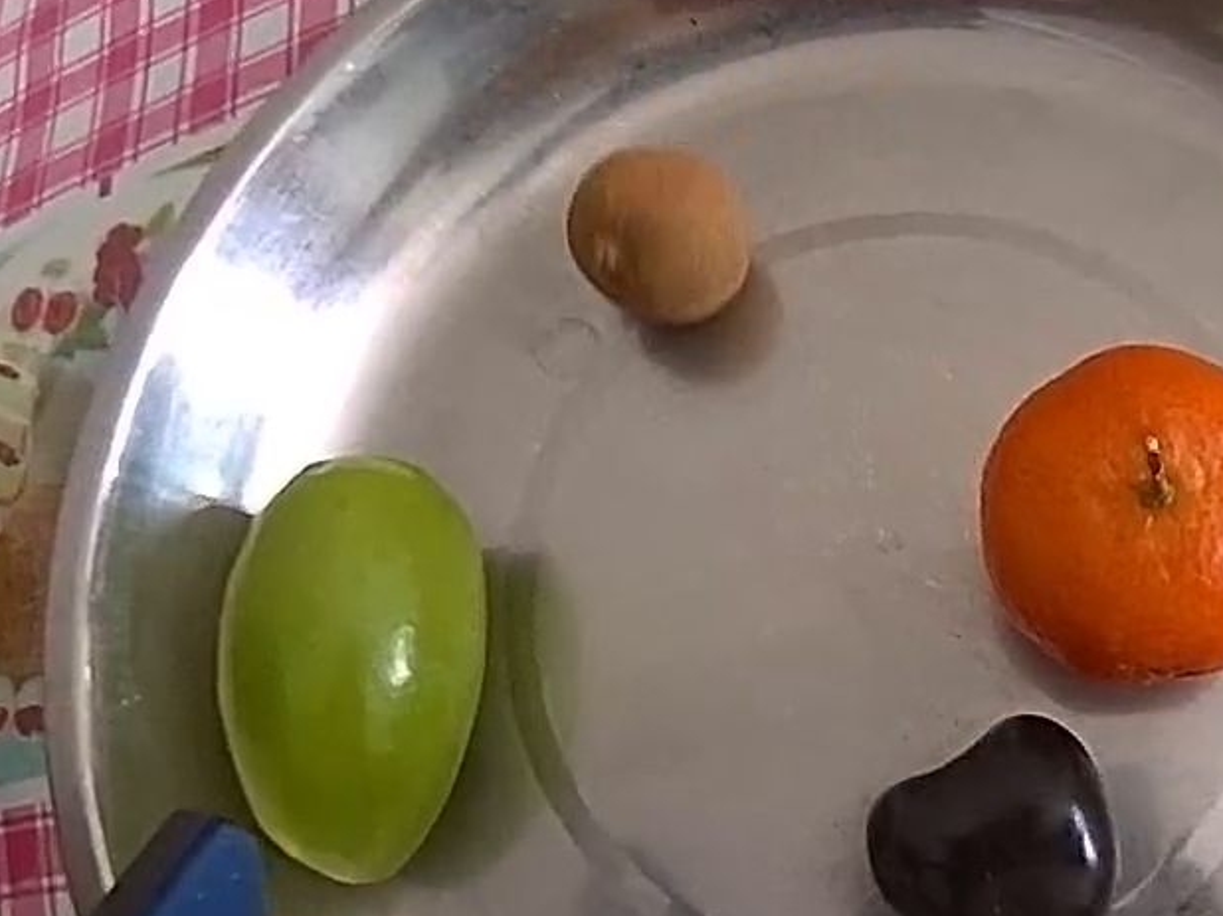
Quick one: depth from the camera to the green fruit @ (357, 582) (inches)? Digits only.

5.8

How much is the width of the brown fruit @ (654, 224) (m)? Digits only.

0.026

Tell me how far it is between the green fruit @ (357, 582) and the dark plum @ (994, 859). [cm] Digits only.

8.4

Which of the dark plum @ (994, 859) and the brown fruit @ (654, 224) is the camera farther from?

brown fruit

